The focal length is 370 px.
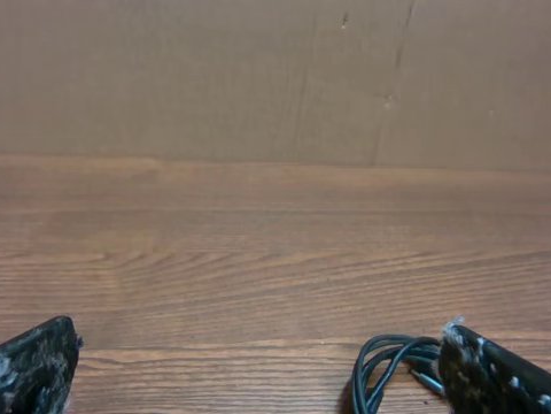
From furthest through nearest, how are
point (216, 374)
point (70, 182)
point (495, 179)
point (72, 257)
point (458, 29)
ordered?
point (495, 179), point (458, 29), point (70, 182), point (72, 257), point (216, 374)

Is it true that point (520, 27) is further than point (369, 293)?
Yes

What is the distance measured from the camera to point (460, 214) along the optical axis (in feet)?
1.780

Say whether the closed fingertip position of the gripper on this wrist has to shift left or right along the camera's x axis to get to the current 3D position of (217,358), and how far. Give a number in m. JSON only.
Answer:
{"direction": "left", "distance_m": 0.041}

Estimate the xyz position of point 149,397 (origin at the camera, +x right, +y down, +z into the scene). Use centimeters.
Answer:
(-8.7, 13.1, 25.3)

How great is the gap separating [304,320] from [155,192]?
279mm

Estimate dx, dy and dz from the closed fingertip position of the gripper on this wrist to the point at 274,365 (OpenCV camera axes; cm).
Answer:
(0.3, 8.8, 19.2)

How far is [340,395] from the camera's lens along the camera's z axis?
0.272 metres

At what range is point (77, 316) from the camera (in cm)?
30.3

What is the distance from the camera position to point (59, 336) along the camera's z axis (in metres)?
0.085

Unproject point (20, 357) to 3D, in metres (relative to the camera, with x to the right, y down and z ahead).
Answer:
(-0.051, 0.030, 0.071)

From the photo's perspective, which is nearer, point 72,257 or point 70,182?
point 72,257

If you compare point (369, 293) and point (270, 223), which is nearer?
point (369, 293)

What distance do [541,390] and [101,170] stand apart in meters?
0.569

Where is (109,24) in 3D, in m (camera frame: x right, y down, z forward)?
(-0.227, -0.249, 0.501)

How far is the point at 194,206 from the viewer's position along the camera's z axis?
0.480m

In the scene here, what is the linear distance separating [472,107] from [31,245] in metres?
0.686

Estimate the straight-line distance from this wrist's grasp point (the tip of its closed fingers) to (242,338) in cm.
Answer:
22.4

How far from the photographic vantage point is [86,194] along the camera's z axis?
473 mm

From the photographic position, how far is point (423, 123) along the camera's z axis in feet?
2.131

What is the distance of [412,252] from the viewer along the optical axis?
17.44 inches

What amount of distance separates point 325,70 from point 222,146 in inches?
7.92

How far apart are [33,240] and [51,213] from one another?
2.23 inches

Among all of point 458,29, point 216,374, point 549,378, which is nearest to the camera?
point 549,378

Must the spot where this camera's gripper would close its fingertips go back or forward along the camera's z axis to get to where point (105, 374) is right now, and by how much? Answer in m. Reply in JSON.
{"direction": "forward", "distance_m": 0.168}

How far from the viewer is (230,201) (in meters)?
0.500

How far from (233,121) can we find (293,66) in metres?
0.124
